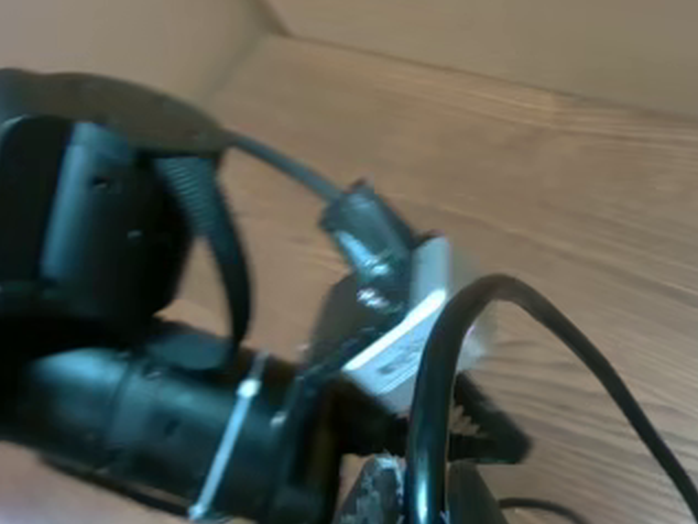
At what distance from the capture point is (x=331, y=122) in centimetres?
88.1

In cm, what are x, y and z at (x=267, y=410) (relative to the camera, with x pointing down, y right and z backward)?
(4.8, -2.5, -24.0)

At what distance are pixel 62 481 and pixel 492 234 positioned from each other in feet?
1.674

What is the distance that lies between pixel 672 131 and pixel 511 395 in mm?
290

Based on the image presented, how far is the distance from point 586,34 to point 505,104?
0.477 feet

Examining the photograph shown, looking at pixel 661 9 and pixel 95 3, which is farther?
pixel 95 3

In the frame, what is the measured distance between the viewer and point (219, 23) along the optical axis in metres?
1.014

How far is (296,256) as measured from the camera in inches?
31.03

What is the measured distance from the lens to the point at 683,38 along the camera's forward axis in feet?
1.793

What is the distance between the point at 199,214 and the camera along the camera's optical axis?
0.223 metres

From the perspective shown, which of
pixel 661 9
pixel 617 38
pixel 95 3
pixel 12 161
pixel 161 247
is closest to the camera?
pixel 12 161

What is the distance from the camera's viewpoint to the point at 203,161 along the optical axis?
217mm

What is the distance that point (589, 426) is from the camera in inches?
21.18

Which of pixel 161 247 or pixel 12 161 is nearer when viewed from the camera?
pixel 12 161

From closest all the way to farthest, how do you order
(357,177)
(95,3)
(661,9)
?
(661,9) < (357,177) < (95,3)

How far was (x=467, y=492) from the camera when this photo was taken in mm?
81

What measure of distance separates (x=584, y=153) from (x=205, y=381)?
0.527 meters

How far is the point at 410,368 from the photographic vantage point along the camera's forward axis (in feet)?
0.734

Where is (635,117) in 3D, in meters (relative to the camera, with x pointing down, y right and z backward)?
(-0.140, 0.278, -0.658)

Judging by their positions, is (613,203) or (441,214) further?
(441,214)

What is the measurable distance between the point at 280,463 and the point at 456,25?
610 millimetres

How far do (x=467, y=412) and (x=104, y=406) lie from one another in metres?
0.143

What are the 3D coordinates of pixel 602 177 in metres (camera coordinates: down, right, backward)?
(-0.079, 0.238, -0.644)
